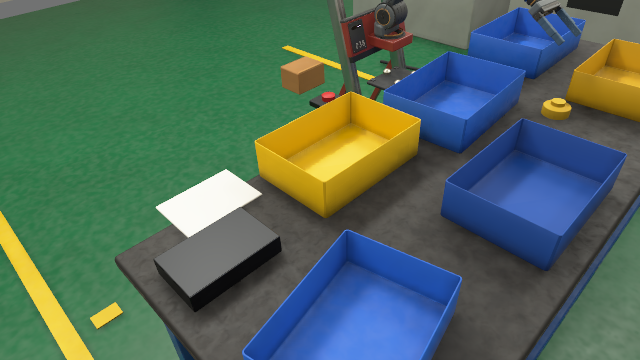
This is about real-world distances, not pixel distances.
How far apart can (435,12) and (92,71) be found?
10.884 ft

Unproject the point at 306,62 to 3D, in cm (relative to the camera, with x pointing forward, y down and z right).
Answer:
(199.3, -52.5, -6.0)

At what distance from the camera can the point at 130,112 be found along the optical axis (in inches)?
139.81

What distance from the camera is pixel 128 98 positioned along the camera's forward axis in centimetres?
374.9

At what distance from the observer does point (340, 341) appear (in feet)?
3.27

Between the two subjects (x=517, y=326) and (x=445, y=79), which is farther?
(x=445, y=79)

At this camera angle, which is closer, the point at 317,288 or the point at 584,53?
the point at 317,288

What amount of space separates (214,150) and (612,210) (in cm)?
238.4

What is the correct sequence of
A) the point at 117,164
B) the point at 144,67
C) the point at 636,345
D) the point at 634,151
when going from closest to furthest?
the point at 634,151 → the point at 636,345 → the point at 117,164 → the point at 144,67

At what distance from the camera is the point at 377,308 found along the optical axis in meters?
1.06

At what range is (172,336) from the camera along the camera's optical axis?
1.42 m

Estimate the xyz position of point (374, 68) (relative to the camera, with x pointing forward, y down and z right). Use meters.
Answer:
(4.008, -1.003, 0.490)

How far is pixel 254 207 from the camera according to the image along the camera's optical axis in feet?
4.52

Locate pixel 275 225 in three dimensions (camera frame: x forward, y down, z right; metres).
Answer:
(1.311, 0.134, -0.131)

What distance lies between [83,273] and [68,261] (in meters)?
0.14

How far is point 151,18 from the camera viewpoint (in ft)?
17.85

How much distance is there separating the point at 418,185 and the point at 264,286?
0.60 meters

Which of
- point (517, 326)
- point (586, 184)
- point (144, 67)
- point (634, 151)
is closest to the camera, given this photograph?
point (517, 326)

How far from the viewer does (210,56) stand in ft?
14.44

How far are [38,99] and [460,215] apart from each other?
12.707 ft

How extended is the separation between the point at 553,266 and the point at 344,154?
74.0 centimetres

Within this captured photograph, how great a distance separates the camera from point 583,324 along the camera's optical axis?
6.174 feet

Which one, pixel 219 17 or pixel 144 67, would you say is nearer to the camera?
pixel 144 67
